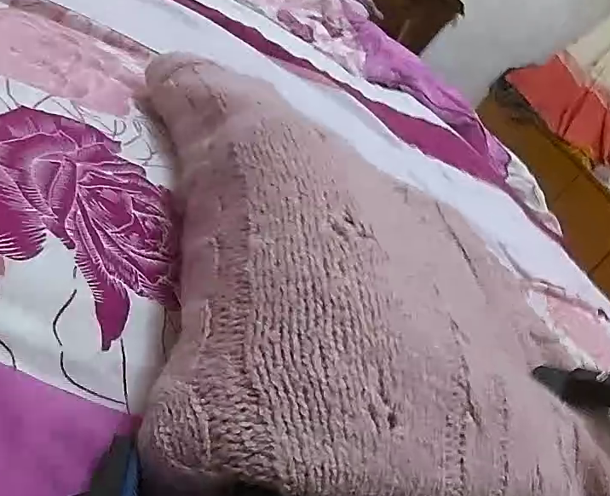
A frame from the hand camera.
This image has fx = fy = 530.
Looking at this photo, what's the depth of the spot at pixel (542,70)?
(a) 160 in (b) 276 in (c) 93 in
c
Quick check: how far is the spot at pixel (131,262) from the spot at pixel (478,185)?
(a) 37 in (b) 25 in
b
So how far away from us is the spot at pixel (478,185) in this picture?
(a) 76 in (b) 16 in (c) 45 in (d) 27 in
d
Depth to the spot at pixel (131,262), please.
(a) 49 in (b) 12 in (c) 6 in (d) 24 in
c
